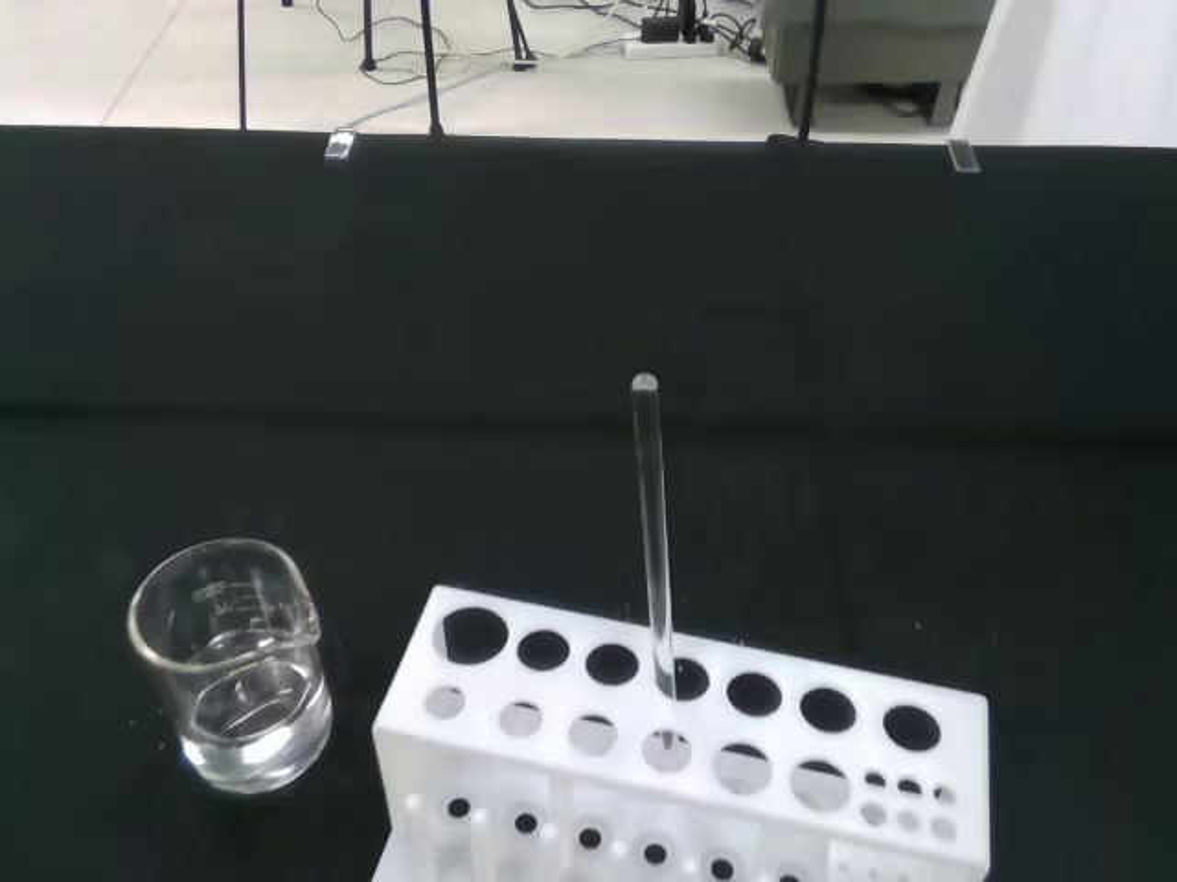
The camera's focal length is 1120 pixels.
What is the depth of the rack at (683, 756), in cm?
42.1
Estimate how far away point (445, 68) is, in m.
2.606
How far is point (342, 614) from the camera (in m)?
0.569
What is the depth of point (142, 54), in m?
2.612
